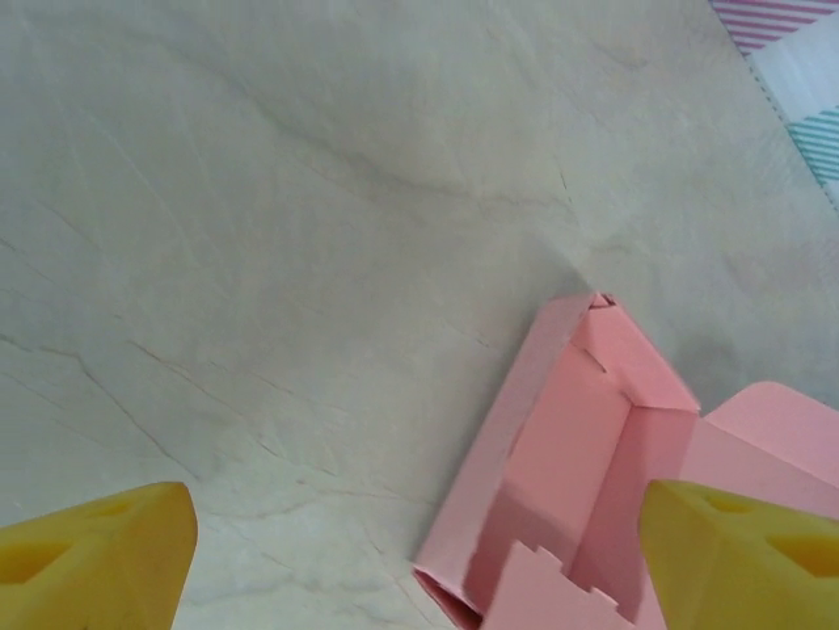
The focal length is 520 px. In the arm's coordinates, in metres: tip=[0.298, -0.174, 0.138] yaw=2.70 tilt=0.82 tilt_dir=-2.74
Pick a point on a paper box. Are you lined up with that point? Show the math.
Paper box: pixel (593, 416)
Going straight down, the gripper lands at: (226, 445)
Offset right in the image ≈ 0.205 m
Offset up in the image ≈ 0.002 m
Image right, in the arm's axes = (cos(yaw), sin(yaw)) = (cos(2.70), sin(2.70)) = (-0.904, 0.427)
Image up, in the arm's axes = (-sin(yaw), cos(yaw)) = (-0.427, -0.904)
Move = offset right × image right + offset up × image up = 0.205 × (-0.904, 0.427) + 0.002 × (-0.427, -0.904) = (-0.186, 0.086) m
New position = tip + move = (0.298, -0.174) + (-0.186, 0.086) = (0.112, -0.088) m
Distance to move = √((-0.186)² + 0.086²) = 0.205 m
Lined up (within 0.02 m)? 0.205 ≥ 0.02, so no
